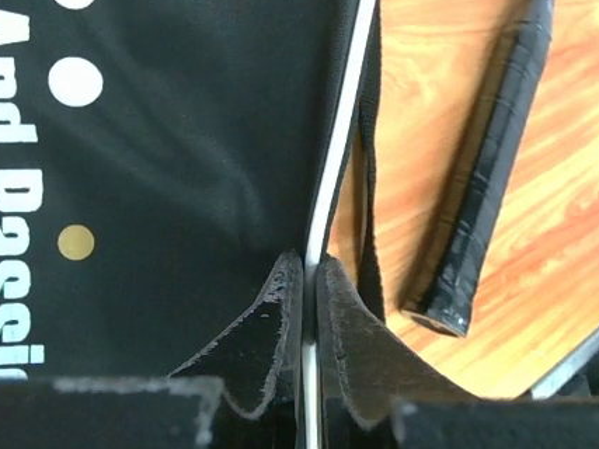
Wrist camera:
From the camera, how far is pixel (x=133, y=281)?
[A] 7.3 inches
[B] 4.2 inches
[A] 7.3 inches
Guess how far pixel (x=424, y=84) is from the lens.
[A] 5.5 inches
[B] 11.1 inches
[B] 11.1 inches
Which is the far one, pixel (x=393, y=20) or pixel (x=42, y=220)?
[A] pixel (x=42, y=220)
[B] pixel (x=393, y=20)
[B] pixel (x=393, y=20)
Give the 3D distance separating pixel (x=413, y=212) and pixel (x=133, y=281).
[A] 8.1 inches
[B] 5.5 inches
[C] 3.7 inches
[B] 5.5 inches
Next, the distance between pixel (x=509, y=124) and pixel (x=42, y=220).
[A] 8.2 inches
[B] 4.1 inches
[A] 8.2 inches
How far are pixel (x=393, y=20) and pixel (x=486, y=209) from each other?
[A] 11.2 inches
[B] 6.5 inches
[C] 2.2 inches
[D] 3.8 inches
[D] 3.8 inches
